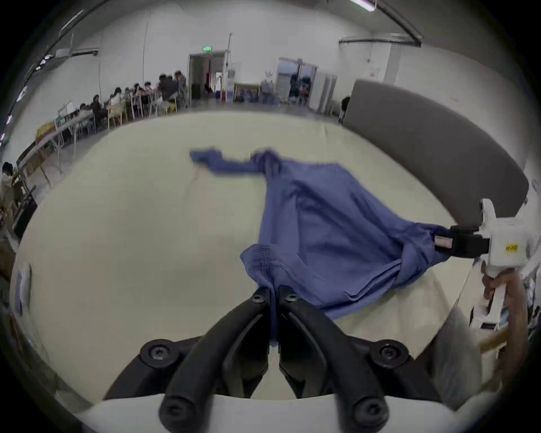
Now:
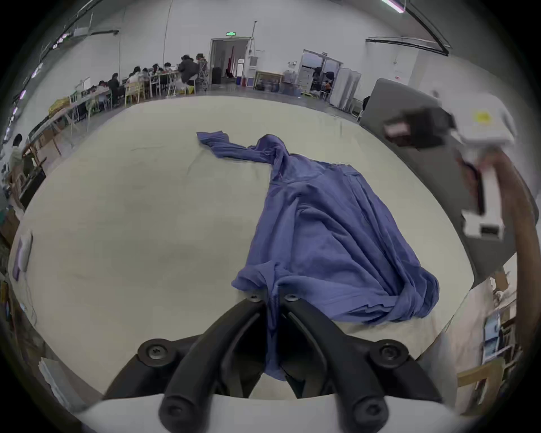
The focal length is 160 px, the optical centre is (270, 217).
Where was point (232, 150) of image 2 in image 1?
[226, 165]
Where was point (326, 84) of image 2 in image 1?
[304, 90]
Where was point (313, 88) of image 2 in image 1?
[291, 95]
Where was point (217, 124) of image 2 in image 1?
[206, 139]
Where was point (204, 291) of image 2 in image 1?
[224, 309]
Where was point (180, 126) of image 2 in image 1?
[169, 145]
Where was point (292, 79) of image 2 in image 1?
[271, 89]
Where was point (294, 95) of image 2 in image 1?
[273, 104]
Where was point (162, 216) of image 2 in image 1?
[167, 238]
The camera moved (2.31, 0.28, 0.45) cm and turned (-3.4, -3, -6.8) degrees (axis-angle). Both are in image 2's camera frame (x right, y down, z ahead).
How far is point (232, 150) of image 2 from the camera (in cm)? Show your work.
Same point in image 1: (226, 165)
Lens distortion: small
Corrected for the turn = (226, 165) rotated by (3.4, 3, 6.8) degrees = (241, 151)
Shift in x = 241 - 232 = 9 px, too small to triangulate
Depth by eye ≈ 37.7 cm
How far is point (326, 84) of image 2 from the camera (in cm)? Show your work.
Same point in image 1: (304, 90)
Lens distortion: too large to triangulate
Depth by eye ≈ 538.5 cm
